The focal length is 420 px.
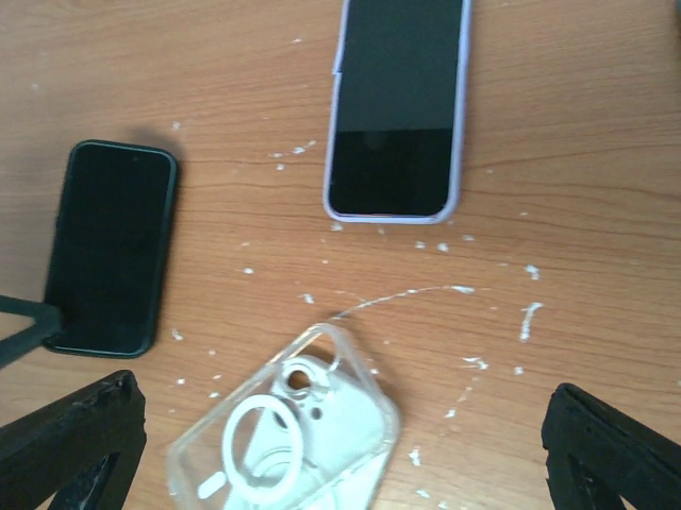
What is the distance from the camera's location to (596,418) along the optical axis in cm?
7.5

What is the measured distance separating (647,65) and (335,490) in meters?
0.26

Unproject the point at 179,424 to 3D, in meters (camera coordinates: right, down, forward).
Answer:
(-0.108, 0.116, 0.279)

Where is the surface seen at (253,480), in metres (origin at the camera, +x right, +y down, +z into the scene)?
(-0.049, 0.128, 0.232)

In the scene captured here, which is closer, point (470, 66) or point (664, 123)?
point (664, 123)

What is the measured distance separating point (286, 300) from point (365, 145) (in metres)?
0.10

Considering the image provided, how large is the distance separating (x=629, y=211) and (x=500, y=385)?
101 millimetres

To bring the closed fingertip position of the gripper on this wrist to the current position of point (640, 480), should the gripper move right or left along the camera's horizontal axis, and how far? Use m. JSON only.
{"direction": "right", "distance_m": 0.046}

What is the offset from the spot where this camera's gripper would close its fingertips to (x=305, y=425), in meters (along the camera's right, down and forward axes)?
(-0.020, 0.061, 0.130)

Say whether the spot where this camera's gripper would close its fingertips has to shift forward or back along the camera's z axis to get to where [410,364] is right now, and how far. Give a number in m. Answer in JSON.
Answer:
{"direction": "forward", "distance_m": 0.126}

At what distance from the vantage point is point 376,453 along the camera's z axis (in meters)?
0.21

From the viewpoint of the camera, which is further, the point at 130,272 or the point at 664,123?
the point at 130,272

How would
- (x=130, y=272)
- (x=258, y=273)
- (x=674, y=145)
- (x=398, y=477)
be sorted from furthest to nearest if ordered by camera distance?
(x=130, y=272) → (x=258, y=273) → (x=398, y=477) → (x=674, y=145)

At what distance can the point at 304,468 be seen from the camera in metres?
0.22

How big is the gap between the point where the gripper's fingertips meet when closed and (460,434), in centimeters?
13.9

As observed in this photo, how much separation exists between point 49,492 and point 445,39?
24.6cm

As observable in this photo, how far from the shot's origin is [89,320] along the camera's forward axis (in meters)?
0.30

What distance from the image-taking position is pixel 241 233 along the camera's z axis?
27.9 cm

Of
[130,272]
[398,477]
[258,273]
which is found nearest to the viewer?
[398,477]

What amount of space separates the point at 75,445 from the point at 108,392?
12mm

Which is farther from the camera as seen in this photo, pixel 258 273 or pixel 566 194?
pixel 258 273

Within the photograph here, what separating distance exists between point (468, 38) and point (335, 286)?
15.6 centimetres

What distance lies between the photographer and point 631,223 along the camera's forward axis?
19.0cm

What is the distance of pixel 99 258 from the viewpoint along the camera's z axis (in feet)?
1.00

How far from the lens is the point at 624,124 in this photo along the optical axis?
196 mm

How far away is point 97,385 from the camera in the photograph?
82mm

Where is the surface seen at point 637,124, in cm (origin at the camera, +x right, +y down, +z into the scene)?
(14.0, -6.0, 19.4)
